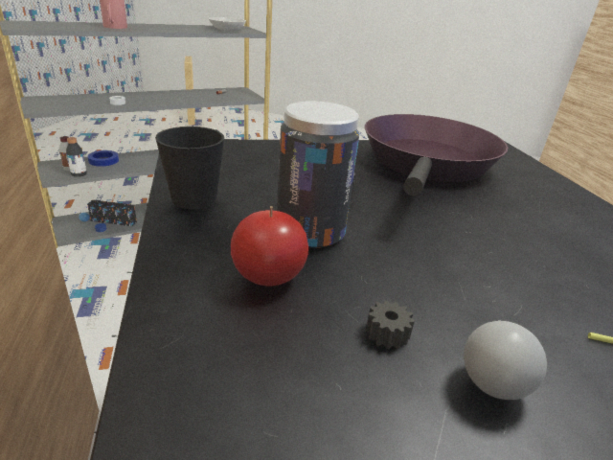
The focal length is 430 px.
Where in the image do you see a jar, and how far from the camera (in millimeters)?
(317, 168), 432 millimeters

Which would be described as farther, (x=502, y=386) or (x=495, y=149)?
(x=495, y=149)

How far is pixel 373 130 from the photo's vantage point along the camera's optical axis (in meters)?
0.783

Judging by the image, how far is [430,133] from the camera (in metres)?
0.838

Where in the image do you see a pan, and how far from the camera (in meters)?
(433, 144), 0.823 meters

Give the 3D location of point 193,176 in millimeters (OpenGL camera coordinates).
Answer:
(-134, 63, -514)

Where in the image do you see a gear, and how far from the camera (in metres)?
(389, 324), 0.360 metres

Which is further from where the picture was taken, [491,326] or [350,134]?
[350,134]

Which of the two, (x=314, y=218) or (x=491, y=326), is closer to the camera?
(x=491, y=326)

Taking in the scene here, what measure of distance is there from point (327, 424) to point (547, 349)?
214 mm

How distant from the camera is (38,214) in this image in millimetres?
749

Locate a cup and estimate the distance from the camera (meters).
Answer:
(192, 164), 0.503 meters

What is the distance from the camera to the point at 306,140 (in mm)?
420

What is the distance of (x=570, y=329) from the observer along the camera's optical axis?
1.324 ft

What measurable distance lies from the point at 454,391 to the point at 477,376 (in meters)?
0.027

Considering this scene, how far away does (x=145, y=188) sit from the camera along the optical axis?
2.128m

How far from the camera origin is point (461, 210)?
599 mm

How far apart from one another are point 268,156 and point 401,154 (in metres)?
0.215

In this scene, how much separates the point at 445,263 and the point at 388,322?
6.07 inches

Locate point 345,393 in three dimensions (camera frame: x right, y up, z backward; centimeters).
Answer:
(2.9, -12.2, -32.2)

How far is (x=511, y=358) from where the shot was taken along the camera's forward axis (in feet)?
0.981
